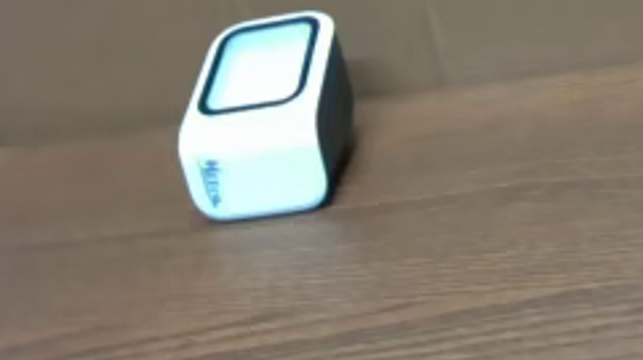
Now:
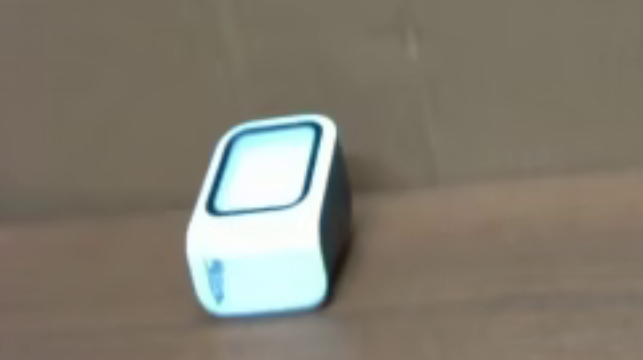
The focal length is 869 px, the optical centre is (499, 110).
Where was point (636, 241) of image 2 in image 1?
out of view
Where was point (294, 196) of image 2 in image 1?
[290, 90]
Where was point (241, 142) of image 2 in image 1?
[234, 41]
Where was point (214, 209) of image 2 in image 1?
[207, 108]
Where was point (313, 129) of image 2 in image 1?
[309, 24]
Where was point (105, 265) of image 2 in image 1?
[103, 178]
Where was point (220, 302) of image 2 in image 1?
[216, 205]
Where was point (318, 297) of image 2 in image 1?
[319, 196]
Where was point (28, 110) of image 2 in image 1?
[19, 26]
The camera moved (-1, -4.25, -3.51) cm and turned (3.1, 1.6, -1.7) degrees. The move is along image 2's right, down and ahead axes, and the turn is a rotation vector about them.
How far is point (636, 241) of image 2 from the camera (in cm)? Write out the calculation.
Same point in image 1: out of view, so can't triangulate
Depth by eye ~ 57.0 cm
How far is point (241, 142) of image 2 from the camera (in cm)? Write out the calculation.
Same point in image 1: (234, 41)
Lens distortion: small
Without the rotation = (234, 41) rotated by (-3.1, -1.6, 1.7) degrees = (210, 80)
Parallax in y = 80 - 142 = -62 px
Pixels from centre = 80 - 110 = -30 px
Depth = (focal length * move down - pixels from centre * move ahead) / parallax = (869 * (-4.25) - (-30) * (-3.51)) / (-62) = (-3693.25 - 105.3) / (-62) = -3798.55 / (-62) = 61.3 cm
